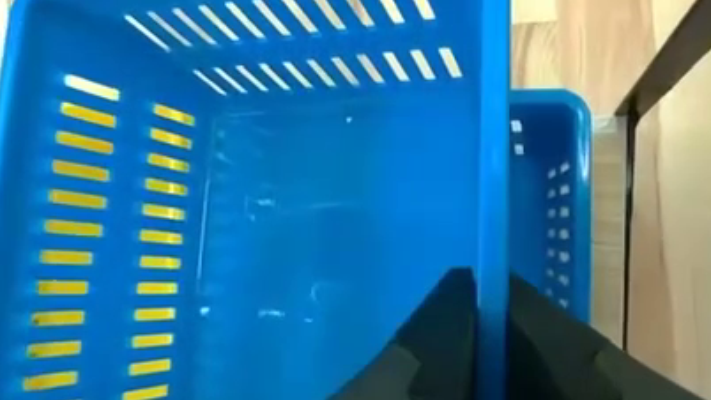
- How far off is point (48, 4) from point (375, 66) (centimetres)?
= 8.0
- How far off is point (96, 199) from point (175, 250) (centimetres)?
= 2.8
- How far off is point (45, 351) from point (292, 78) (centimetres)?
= 9.3
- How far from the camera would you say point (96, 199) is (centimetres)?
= 15.7
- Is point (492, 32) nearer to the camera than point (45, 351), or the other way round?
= point (492, 32)
